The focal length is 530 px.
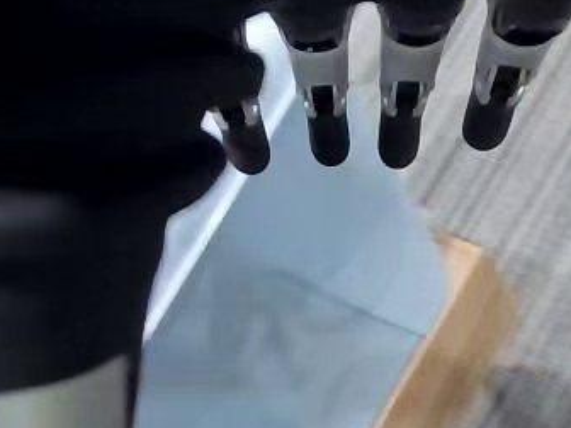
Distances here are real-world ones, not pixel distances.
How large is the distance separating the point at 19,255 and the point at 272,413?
0.225 m

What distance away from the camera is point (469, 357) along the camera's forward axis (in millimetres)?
455

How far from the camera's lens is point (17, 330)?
62 mm

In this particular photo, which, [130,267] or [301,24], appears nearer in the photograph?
[130,267]

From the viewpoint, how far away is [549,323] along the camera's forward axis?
1.690 ft

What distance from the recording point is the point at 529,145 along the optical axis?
602mm

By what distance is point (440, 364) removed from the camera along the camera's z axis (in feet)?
1.354

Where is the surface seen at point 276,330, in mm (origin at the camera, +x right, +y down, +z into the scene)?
(-4, 52, 236)

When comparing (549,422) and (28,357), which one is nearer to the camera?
(28,357)

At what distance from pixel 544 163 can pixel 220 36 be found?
599mm

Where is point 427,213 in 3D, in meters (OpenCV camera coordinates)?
(0.169, -0.001, 0.632)

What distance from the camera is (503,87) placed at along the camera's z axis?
0.131m

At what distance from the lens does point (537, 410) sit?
490 millimetres

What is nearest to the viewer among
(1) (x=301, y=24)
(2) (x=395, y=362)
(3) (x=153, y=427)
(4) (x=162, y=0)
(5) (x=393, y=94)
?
(4) (x=162, y=0)

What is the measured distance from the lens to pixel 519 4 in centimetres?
9.1

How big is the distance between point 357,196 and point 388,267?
0.226 feet

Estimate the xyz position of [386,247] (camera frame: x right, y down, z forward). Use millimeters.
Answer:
(56, 18, 293)

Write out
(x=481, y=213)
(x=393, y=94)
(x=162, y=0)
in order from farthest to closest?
(x=481, y=213) > (x=393, y=94) > (x=162, y=0)

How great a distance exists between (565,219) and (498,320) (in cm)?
15.1

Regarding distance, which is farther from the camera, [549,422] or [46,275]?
[549,422]

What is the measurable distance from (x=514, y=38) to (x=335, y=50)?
3.8cm

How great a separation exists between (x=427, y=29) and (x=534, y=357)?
494 mm

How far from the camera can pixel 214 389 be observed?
0.724 ft
